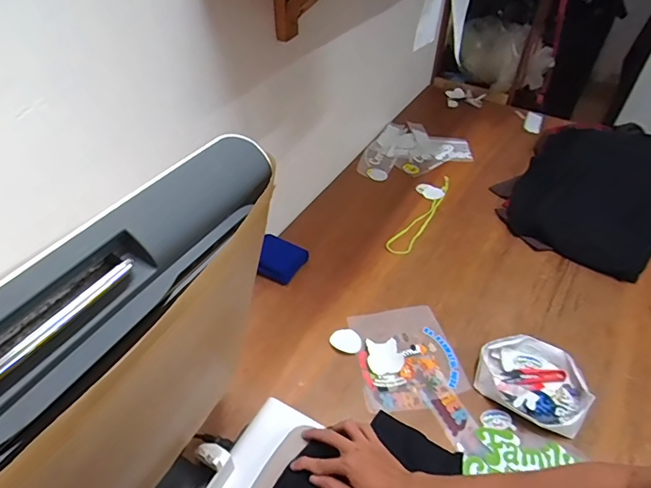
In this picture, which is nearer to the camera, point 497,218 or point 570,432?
point 570,432

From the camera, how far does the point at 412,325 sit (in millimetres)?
928

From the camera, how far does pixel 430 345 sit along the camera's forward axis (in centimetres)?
90.5

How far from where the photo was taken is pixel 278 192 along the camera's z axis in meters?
1.301

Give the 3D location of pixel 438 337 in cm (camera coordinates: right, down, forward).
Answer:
(23.1, 19.2, 91.4)

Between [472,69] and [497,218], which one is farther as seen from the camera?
[472,69]

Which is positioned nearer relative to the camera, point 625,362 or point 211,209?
point 211,209

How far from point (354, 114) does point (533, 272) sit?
67.0 cm

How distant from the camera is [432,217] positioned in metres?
1.198

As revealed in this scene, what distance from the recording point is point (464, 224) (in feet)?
3.877

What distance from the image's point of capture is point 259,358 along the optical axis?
2.815 ft

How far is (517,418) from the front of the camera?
79.5cm

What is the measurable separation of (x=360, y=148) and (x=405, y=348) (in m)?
0.706

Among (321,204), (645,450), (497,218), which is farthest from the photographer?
(321,204)

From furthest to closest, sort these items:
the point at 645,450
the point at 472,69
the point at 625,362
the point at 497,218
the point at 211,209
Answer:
1. the point at 472,69
2. the point at 497,218
3. the point at 625,362
4. the point at 645,450
5. the point at 211,209

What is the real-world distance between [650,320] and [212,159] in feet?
3.441

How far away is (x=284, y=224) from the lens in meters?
1.335

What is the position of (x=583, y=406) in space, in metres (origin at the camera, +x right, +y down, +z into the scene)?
(0.459, 0.288, 0.792)

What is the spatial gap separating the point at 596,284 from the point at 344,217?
0.666m

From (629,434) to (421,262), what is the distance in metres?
0.516

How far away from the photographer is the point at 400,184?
1.314 meters

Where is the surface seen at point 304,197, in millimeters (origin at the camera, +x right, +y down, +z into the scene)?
(-63, -140, 1343)

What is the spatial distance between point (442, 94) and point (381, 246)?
2.868ft
